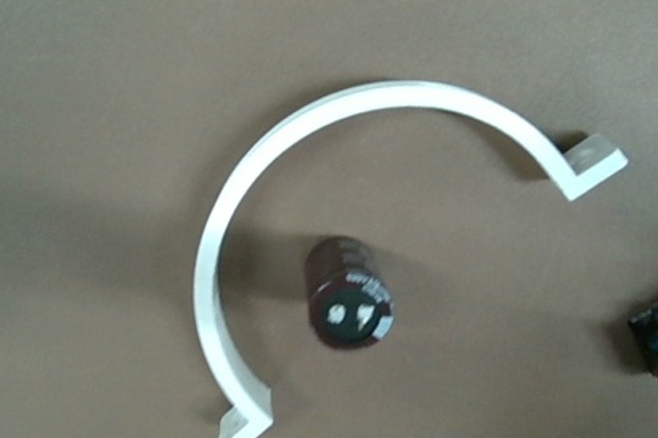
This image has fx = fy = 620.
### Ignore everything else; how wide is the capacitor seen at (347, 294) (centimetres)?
about 2.7 cm

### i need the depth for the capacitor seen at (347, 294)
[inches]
about 8.5 in

